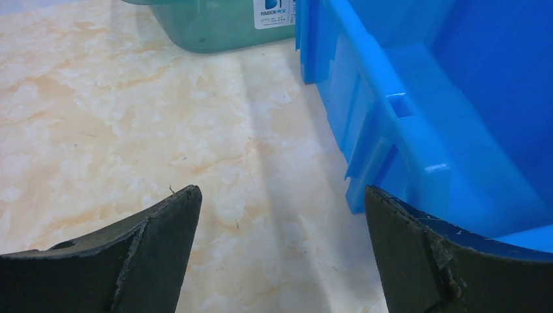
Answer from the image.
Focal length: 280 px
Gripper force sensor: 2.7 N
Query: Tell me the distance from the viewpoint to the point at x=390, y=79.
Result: 13.5 centimetres
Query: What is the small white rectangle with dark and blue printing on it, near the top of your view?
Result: It is a label stuck on the side of a container.
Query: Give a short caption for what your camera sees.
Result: Plastic containers on a marbled surface
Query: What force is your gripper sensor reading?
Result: My gripper force sensor reads 2.7 N.
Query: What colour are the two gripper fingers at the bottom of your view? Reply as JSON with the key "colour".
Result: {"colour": "black"}
